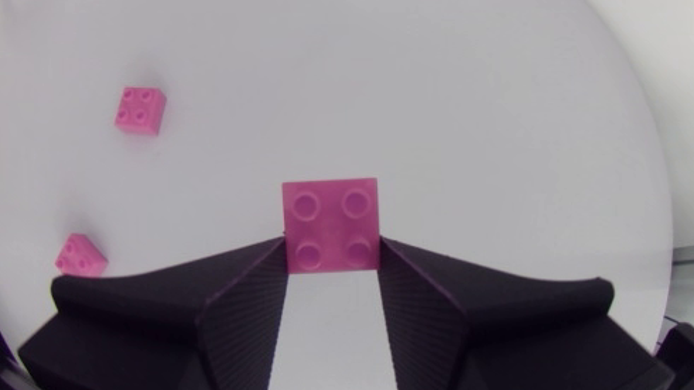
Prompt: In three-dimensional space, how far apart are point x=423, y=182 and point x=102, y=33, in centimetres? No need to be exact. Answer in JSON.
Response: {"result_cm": 32}

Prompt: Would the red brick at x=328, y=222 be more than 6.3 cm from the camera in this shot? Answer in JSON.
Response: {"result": true}

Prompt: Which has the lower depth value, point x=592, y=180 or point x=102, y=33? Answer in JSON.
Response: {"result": "point x=102, y=33"}

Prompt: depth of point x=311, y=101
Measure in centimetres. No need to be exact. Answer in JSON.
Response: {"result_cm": 23}

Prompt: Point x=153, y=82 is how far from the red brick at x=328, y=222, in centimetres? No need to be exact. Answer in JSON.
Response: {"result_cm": 21}

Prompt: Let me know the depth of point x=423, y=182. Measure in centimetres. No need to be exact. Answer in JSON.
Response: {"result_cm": 24}

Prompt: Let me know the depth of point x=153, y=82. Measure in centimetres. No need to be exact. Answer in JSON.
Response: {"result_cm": 21}

